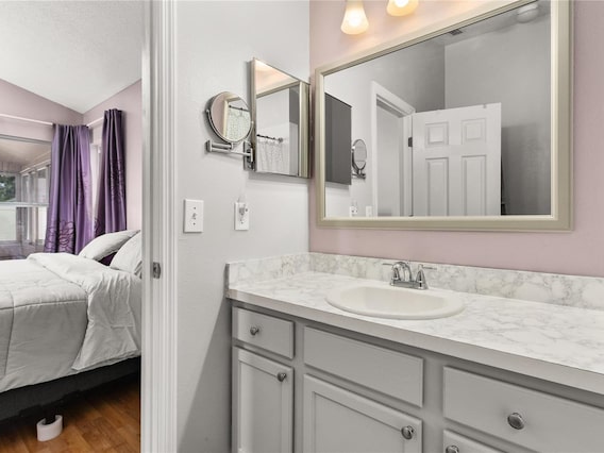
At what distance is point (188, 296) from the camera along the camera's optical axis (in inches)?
48.3

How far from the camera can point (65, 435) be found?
1.74 metres

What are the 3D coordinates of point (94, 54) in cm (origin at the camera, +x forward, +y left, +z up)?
(301, 180, 149)

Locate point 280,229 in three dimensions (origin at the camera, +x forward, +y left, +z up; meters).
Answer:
(1.58, 0.10, -0.01)

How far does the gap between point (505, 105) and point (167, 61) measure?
1174 mm

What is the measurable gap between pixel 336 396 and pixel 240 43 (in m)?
1.35

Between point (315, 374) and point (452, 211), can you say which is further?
point (452, 211)

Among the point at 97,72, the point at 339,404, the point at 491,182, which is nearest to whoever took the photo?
the point at 339,404

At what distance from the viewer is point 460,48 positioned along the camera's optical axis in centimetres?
128

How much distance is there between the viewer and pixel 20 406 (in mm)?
1660

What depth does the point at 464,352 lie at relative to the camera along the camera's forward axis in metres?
0.78

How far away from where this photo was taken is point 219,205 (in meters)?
1.32

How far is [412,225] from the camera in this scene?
4.61 ft

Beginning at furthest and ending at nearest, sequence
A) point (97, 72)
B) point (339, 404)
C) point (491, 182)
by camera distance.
point (97, 72) > point (491, 182) > point (339, 404)

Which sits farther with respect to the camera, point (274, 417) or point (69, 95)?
point (69, 95)

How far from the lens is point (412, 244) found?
4.66 ft

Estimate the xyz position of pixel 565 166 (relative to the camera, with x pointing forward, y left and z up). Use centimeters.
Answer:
(106, -82, 19)

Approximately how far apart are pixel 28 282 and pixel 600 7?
2907 millimetres

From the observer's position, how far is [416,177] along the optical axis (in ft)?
4.59

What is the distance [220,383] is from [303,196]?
0.90m

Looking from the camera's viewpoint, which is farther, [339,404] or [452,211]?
[452,211]

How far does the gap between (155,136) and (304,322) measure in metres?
0.81

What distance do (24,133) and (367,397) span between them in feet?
15.6
